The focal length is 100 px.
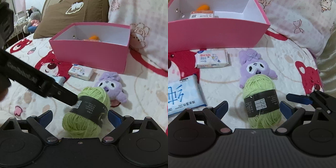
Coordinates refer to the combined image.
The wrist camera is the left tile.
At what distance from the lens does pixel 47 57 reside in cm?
43.8

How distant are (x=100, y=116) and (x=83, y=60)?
0.734 feet

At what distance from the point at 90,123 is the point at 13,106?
27.0 cm

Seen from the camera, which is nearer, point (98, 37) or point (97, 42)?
point (97, 42)

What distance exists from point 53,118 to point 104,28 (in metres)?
0.422

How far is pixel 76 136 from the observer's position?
0.513ft

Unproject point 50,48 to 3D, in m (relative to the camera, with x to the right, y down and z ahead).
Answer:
(-0.194, -0.210, 0.511)

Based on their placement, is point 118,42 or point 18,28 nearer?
point 118,42

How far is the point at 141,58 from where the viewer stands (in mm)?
344

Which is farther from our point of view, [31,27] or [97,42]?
[31,27]

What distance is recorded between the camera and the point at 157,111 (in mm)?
198

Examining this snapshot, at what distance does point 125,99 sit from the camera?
0.698 ft

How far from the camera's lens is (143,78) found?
0.276 meters

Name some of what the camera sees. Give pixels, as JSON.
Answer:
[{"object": "black paper band", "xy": [88, 113]}]

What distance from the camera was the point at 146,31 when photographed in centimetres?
29.6

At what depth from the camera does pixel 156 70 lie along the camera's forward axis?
0.290m

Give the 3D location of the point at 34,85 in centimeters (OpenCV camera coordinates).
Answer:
(-5.1, 0.1, 9.1)

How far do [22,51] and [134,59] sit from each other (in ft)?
2.306
